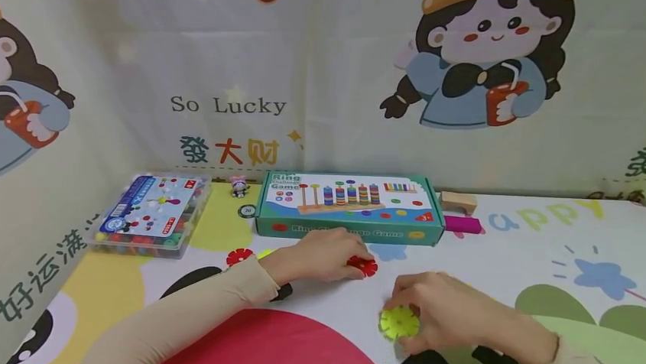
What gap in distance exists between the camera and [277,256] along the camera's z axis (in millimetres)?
456

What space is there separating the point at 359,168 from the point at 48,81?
0.56 metres

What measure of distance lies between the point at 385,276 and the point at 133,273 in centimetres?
40.1

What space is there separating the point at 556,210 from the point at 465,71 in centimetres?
33.4

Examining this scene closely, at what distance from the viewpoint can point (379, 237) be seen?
608 mm

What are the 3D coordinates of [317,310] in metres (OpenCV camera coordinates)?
(-0.009, 0.207, 0.507)

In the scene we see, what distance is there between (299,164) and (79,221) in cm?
47.6

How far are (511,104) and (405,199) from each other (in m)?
0.25

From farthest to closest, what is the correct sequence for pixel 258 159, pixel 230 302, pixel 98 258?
pixel 258 159, pixel 98 258, pixel 230 302

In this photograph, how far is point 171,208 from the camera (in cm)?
60.4

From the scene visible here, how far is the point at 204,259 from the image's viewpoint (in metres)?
0.56

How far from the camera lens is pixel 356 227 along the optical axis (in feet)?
1.96

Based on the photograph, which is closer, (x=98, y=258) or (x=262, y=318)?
(x=262, y=318)

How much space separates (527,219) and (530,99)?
0.23 metres

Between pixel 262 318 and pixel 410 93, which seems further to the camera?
pixel 410 93

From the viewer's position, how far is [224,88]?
61.4cm

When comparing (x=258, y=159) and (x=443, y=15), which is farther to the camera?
(x=258, y=159)

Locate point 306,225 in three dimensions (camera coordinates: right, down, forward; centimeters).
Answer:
(-2.9, 8.3, 60.3)

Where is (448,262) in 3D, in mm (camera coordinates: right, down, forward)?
(200, 145, 595)

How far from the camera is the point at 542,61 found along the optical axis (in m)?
0.62

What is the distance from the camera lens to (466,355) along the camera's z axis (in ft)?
1.46

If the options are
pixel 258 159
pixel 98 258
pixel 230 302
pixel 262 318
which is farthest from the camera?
pixel 258 159

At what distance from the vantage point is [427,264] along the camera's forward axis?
58.9cm
